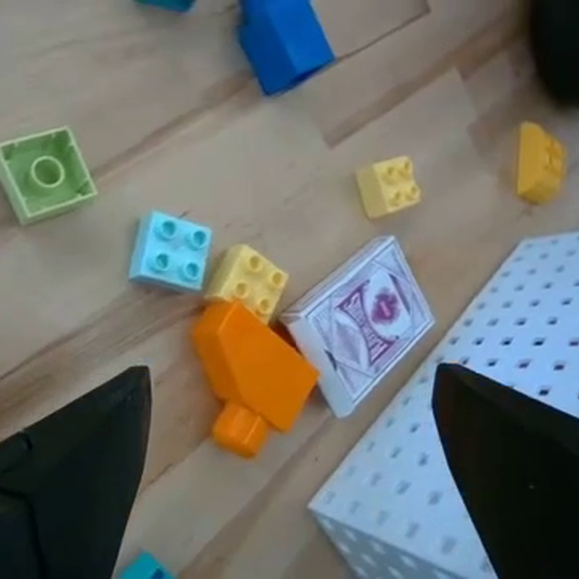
If the image were rotated 180 degrees in its own plane, which side of the orange block at 261,375 would the light blue block at 174,240 be on, right or left?
right
For someone standing across from the camera and looking straight back at it, is the light blue block at 174,240 to the left or right of the orange block at 261,375?
right
